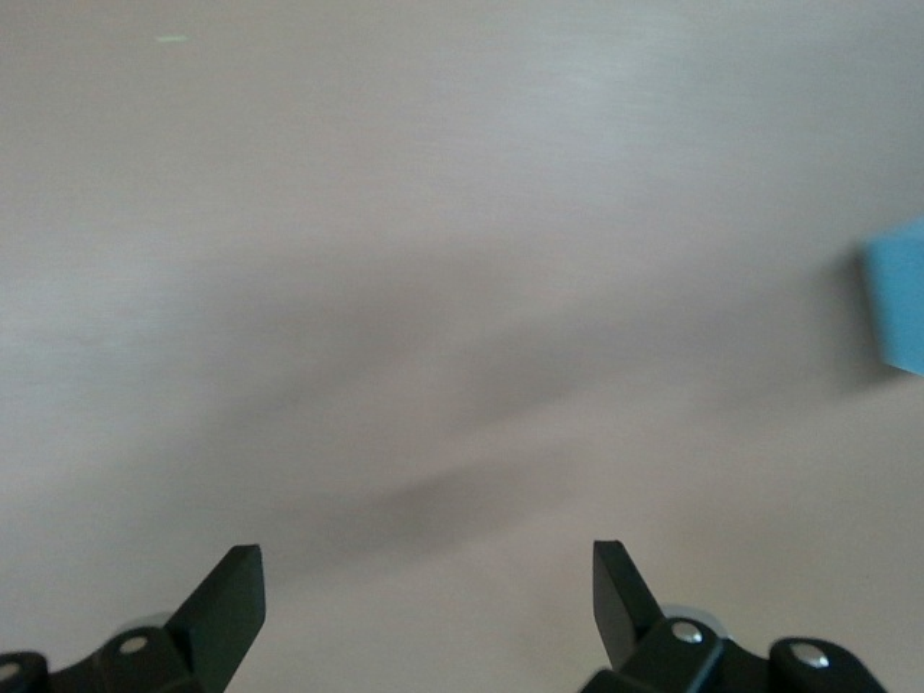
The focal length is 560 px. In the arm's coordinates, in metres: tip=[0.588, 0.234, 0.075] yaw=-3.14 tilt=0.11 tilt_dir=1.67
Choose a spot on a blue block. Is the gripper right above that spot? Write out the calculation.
Blue block: at (892, 259)
Spot straight below the gripper: (436, 446)
Gap right in the image ~ 0.175 m
Gap up in the image ~ 0.080 m
Image right, in the arm's axes = (cos(yaw), sin(yaw)) = (cos(-3.14), sin(-3.14)) = (-1.000, -0.002)
Image up, in the arm's axes = (-sin(yaw), cos(yaw)) = (0.002, -1.000)
Move = gap right * image right + gap up * image up = 0.175 * (-1.000, -0.002) + 0.080 * (0.002, -1.000) = (-0.175, -0.080) m
Target = tip + move = (0.588, 0.234) + (-0.175, -0.080) = (0.413, 0.154) m
Distance to move = sqrt((-0.175)**2 + (-0.080)**2) = 0.192 m
Lined up (within 0.02 m)? 0.192 >= 0.02, so no
